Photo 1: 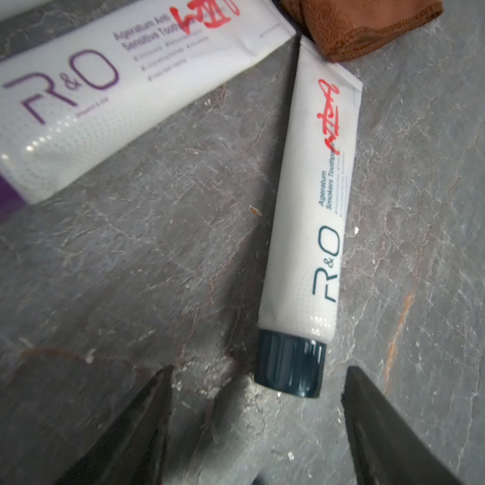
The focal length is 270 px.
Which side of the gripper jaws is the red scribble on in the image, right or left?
right

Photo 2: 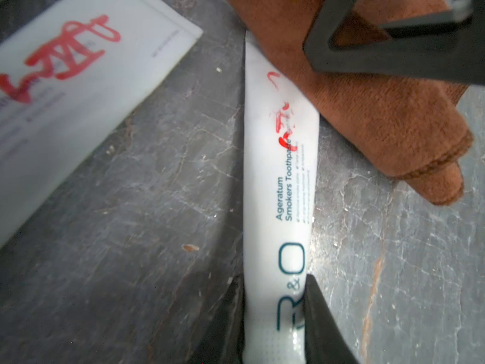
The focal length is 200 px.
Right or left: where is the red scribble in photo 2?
left

